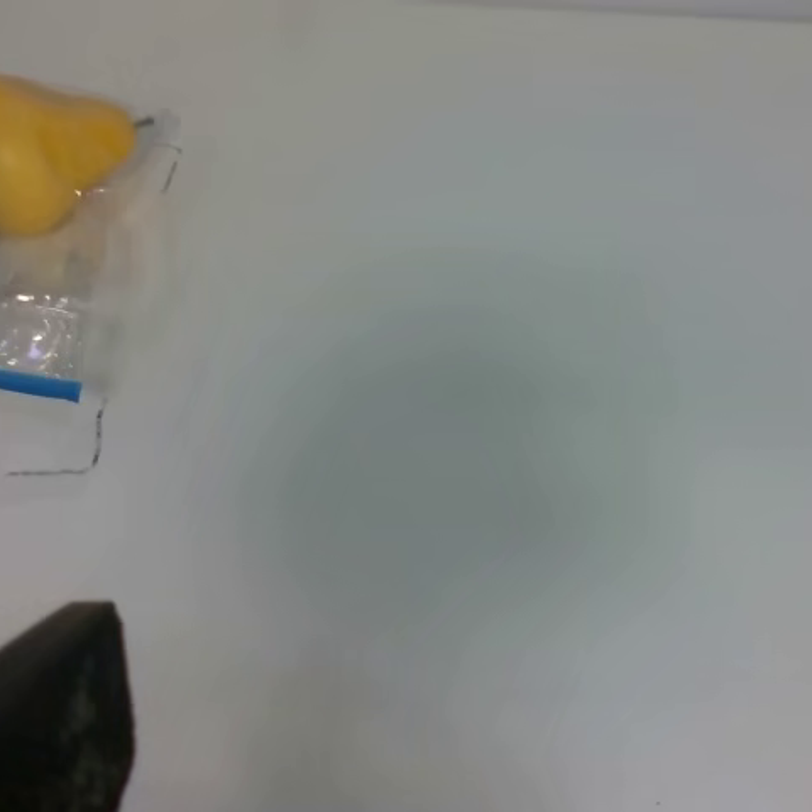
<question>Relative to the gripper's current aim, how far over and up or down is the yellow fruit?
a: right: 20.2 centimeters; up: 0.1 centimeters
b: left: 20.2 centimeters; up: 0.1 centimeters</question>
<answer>b</answer>
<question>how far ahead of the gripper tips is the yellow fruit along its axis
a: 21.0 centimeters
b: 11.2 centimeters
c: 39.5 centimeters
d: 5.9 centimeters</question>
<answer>c</answer>
